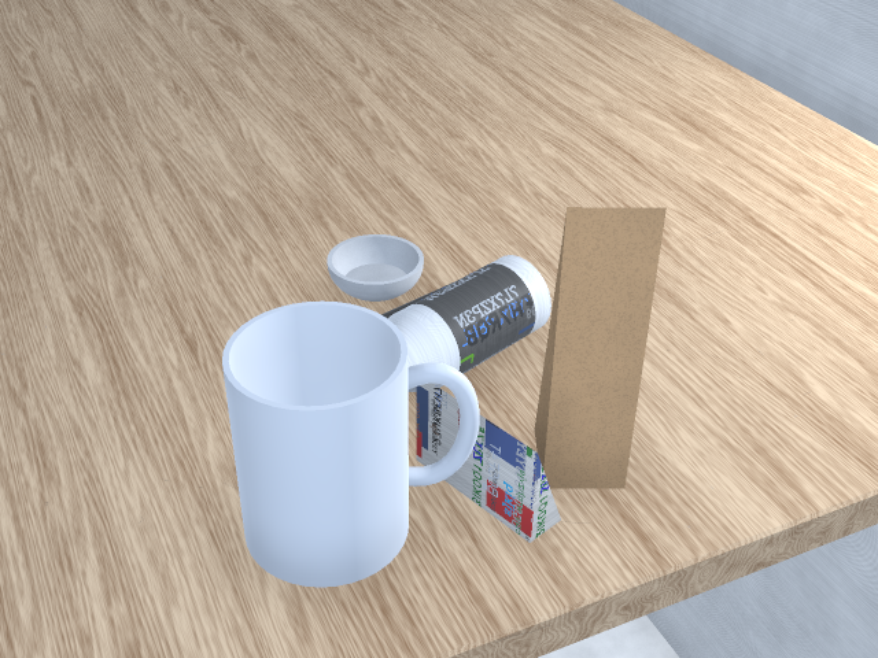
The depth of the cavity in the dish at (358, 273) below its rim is 18 millimeters.
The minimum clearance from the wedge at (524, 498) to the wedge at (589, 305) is 10 millimeters.
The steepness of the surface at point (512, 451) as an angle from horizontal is 90 degrees.
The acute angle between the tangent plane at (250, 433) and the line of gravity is 0 degrees.
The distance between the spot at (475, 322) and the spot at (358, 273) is 147 millimeters.
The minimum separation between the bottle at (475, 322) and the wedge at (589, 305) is 55 millimeters.
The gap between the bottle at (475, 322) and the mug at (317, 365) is 37 millimeters.
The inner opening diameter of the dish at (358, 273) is 60 millimeters.
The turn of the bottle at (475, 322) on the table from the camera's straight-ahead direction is 45 degrees.
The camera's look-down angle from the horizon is 35 degrees.
